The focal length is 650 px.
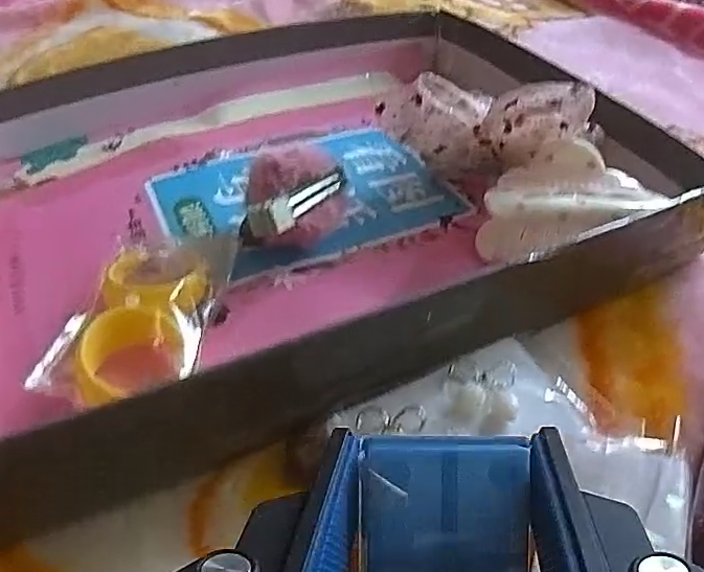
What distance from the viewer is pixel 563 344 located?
212 mm

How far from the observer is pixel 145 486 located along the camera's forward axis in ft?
0.530

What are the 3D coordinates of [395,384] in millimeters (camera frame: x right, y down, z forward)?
(12, 28, 181)

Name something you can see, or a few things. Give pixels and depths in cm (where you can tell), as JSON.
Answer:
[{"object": "clear plastic bag", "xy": [634, 482]}, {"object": "blue card", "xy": [380, 189], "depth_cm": 27.6}, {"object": "pink fuzzy clip", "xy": [286, 180], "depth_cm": 22.5}, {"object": "speckled bow", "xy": [493, 111], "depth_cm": 23.9}, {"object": "small blue translucent case", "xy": [446, 555], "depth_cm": 10.1}, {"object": "dark shallow box", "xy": [191, 425], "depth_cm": 15.6}]

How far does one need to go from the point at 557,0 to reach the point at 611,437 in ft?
1.596

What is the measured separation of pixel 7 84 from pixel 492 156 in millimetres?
333

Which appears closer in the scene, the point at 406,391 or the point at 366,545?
the point at 366,545

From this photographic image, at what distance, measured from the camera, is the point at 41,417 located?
18.3 cm

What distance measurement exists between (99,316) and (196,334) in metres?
0.032

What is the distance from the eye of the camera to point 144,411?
0.477 feet

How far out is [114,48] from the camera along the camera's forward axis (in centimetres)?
41.7

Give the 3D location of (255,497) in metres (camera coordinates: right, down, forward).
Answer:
(-0.027, 0.056, 0.165)

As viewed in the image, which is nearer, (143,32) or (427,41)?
(427,41)

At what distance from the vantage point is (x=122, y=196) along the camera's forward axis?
272 millimetres

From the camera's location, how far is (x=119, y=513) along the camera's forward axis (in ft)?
0.523

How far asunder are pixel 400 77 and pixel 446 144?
0.145 meters

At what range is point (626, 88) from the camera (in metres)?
0.385

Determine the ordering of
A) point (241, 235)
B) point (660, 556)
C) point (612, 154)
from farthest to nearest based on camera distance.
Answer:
1. point (612, 154)
2. point (241, 235)
3. point (660, 556)
